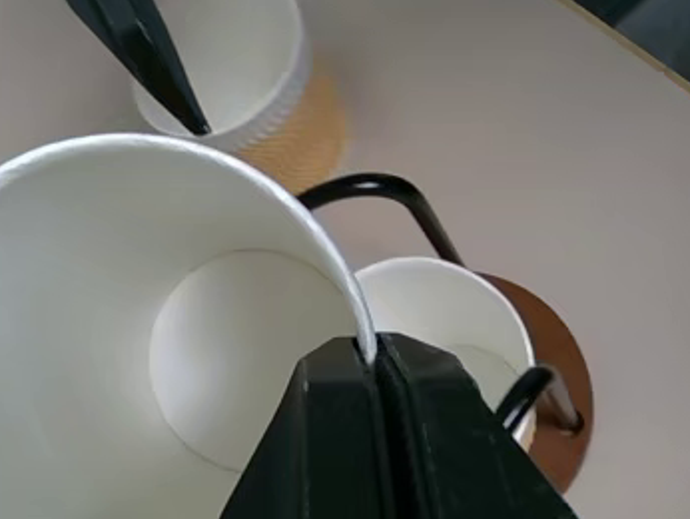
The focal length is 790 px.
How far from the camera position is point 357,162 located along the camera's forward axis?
36.0 cm

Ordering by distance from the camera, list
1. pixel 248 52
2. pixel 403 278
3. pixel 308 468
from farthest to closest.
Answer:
1. pixel 248 52
2. pixel 403 278
3. pixel 308 468

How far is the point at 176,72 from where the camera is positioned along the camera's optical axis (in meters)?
0.184

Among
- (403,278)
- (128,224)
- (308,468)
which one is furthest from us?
(403,278)

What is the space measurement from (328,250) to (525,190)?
25.1 cm

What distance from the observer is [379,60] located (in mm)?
372

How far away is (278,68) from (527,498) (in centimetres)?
25.2

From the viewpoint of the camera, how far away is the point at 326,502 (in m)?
0.064

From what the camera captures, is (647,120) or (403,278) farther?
(647,120)

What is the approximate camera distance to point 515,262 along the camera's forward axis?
32.6 cm

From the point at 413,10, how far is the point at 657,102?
116mm

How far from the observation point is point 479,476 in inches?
2.66

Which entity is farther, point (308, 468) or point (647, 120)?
point (647, 120)

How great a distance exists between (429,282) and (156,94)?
98mm

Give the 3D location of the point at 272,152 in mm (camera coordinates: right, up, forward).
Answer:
(-30, 44, 326)

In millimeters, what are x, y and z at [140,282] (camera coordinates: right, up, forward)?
(-40, -5, 153)

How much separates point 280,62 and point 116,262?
17.4 centimetres

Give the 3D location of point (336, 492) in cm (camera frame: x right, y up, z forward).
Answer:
(-0.1, -1.9, 6.5)

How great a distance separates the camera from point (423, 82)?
14.26 inches

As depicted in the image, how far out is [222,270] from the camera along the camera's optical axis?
160mm

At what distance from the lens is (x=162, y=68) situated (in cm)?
18.1

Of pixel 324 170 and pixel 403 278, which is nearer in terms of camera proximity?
pixel 403 278
